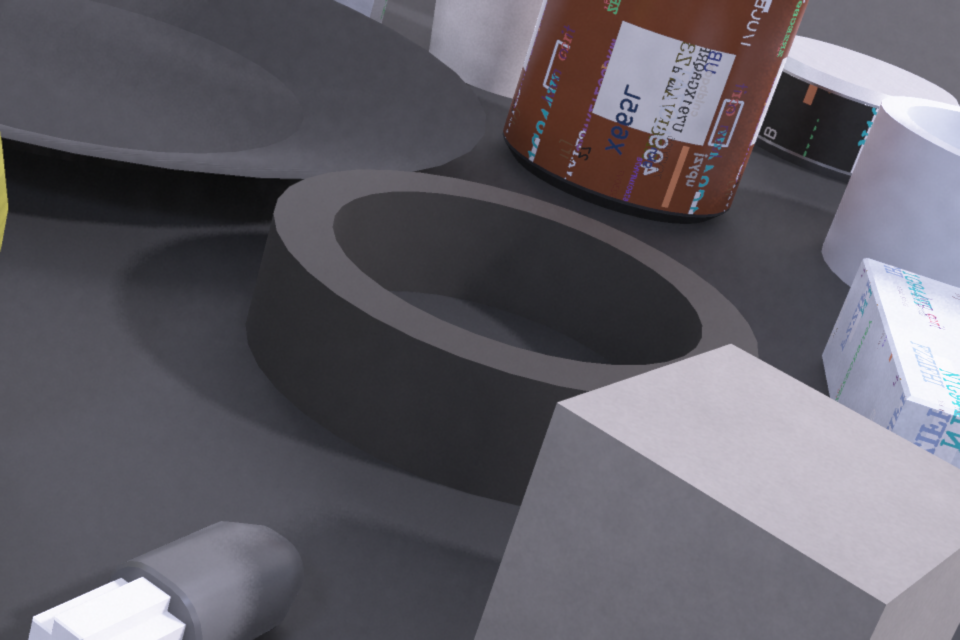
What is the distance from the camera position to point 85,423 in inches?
9.59

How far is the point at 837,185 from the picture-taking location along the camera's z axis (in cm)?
54.2

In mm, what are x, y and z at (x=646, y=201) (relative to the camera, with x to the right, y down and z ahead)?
(48, -34, 429)

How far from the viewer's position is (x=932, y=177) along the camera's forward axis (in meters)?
0.410

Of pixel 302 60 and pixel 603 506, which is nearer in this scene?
pixel 603 506

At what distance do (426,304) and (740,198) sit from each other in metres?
0.188

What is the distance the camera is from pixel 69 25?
1.410ft

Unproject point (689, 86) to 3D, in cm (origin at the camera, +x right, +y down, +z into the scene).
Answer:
(5.8, -6.5, 41.6)

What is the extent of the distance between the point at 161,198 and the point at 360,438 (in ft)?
0.350

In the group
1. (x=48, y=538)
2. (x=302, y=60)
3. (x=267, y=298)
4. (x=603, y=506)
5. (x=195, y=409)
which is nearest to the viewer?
(x=603, y=506)

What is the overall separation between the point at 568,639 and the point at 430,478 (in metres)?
0.070

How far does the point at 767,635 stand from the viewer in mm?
176

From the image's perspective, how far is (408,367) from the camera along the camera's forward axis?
0.254 metres

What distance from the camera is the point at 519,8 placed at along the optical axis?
1.649 ft

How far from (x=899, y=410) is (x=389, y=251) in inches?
4.41

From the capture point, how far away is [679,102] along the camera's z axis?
0.417 m

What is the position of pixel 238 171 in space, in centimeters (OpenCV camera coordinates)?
(-5.1, -3.1, 31.7)

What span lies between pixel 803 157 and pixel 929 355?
0.248 meters

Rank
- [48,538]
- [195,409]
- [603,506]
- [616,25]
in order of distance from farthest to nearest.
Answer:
[616,25] > [195,409] > [48,538] > [603,506]

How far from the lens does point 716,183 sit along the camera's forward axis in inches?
17.17

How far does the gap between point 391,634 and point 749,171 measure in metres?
0.340

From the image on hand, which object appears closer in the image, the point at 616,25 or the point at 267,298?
the point at 267,298
